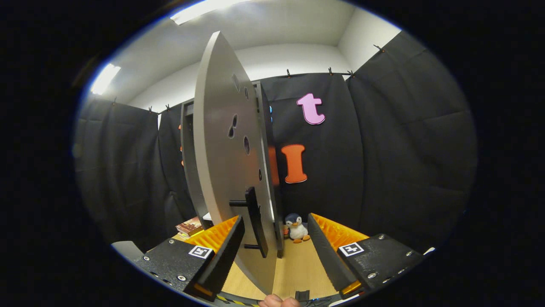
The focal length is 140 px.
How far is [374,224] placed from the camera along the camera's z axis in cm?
80.9

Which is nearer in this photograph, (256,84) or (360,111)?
(256,84)

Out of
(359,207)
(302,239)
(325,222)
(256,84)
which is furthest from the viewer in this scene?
(359,207)

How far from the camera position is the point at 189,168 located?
53.5 cm

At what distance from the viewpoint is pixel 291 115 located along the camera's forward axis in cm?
97.8

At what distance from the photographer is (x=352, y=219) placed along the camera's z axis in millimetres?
899

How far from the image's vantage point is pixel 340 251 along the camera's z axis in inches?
2.62

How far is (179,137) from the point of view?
1042 mm

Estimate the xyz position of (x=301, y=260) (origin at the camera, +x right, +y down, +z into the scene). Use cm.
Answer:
(12.2, 57.5, 50.3)

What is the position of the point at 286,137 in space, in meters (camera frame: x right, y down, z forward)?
(0.073, -0.181, 0.986)

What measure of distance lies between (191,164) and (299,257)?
74.1 cm

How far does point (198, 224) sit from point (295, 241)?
64.6 centimetres

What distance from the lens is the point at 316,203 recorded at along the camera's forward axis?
0.957m

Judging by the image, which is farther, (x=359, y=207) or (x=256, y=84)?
(x=359, y=207)

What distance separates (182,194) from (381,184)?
164.9 centimetres

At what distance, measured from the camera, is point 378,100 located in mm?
743

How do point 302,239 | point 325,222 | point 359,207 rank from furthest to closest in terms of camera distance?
1. point 359,207
2. point 302,239
3. point 325,222

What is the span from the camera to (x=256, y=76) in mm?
1056

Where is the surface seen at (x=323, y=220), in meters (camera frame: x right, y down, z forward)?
(0.050, 0.075, 0.129)

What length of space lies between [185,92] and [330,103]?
4.796ft

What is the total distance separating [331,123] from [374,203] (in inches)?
30.79

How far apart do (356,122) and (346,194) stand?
61.9 centimetres

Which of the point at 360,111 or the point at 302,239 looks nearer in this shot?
the point at 302,239
